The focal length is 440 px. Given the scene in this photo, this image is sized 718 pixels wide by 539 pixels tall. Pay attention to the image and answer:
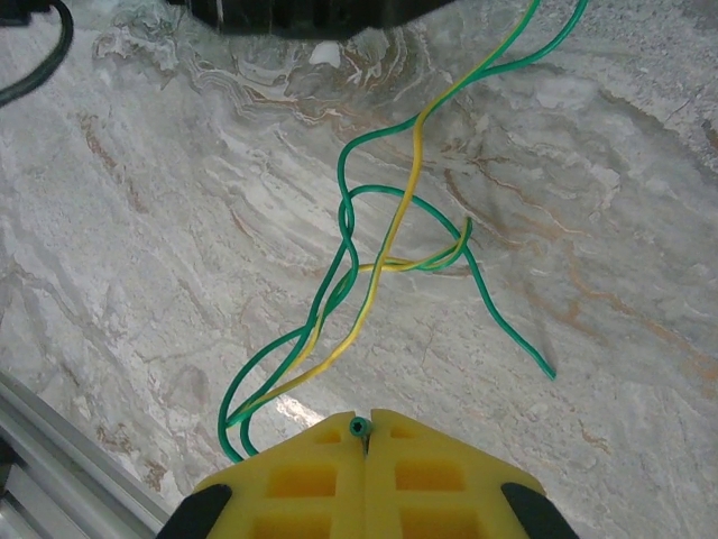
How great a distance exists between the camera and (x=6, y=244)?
1.234 ft

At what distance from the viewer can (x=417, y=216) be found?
0.219 meters

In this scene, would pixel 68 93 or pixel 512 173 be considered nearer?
pixel 512 173

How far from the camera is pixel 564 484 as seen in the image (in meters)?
0.180

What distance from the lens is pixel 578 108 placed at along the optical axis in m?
0.192

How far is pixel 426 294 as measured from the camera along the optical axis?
21.4cm

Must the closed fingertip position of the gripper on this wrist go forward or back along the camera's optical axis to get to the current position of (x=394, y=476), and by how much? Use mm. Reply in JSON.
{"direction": "back", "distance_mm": 25}

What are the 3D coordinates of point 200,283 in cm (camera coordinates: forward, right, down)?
(27.6, -10.1, 0.9)

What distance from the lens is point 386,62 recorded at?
0.235 metres

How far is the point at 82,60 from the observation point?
13.96 inches

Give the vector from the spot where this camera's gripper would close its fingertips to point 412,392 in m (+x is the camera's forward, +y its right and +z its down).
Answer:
(0.118, 0.024, 0.024)

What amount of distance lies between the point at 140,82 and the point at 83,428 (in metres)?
0.254

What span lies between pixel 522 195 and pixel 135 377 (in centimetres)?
26.6

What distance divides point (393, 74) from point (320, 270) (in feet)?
0.366

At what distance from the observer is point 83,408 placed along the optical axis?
0.313m

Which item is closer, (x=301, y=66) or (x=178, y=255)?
(x=301, y=66)

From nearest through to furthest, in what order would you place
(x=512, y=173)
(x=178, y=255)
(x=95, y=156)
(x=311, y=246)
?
(x=512, y=173) → (x=311, y=246) → (x=178, y=255) → (x=95, y=156)

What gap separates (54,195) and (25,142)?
0.073 meters

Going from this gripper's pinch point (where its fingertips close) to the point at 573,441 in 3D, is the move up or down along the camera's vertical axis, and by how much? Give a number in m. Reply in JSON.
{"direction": "down", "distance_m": 0.036}

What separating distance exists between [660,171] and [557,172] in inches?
1.53

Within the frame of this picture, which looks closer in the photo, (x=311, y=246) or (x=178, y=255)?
(x=311, y=246)

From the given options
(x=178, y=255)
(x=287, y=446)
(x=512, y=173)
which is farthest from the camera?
(x=178, y=255)

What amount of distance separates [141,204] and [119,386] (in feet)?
0.416

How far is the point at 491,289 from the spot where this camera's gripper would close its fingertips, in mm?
125

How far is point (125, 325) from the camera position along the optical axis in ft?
0.993

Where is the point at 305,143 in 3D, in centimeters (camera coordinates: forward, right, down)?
(25.2, -3.2, -7.3)

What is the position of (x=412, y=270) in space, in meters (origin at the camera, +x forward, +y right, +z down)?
(0.218, 0.026, 0.000)
